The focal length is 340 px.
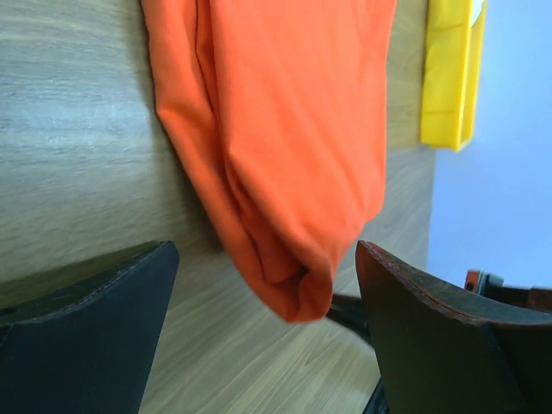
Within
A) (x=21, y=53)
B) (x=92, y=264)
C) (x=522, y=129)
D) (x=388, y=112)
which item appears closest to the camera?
(x=21, y=53)

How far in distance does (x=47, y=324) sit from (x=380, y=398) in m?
0.545

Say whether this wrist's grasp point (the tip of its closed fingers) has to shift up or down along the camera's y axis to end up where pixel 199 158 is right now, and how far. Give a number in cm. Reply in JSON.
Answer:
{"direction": "up", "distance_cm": 4.0}

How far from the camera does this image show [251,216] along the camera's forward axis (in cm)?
15.7

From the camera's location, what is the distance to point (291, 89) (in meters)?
0.175

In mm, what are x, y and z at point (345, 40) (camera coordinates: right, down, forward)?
(47, -121, 237)

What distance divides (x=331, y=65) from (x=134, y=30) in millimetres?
131

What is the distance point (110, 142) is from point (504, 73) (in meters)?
0.788

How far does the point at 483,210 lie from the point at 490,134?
16.2 cm

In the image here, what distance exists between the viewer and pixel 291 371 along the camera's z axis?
0.266 metres

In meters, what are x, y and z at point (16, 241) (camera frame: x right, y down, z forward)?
(-0.081, 0.009, 0.103)

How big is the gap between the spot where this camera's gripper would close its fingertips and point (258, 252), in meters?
0.011

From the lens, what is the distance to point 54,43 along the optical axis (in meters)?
0.106

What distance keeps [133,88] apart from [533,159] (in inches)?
31.03

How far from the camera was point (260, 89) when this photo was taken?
0.504 ft

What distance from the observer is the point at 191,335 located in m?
0.171

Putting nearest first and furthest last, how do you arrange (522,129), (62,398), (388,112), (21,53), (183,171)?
(62,398) → (21,53) → (183,171) → (388,112) → (522,129)

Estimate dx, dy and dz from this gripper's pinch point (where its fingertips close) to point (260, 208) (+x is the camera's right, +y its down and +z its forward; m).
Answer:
(-0.002, -0.018, 0.005)

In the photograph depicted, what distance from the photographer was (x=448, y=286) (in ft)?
0.299

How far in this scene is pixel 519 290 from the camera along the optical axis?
166 mm

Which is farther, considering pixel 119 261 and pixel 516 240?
pixel 516 240

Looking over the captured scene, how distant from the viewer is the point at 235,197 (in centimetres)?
15.6

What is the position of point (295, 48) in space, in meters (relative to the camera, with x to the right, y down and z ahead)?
(0.009, -0.087, 0.179)

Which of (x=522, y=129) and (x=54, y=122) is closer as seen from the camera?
(x=54, y=122)

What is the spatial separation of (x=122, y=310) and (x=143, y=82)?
8.8 centimetres

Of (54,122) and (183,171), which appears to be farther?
(183,171)

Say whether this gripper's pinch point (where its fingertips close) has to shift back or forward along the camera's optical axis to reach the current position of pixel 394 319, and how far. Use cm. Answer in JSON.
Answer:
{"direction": "back", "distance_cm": 4.7}
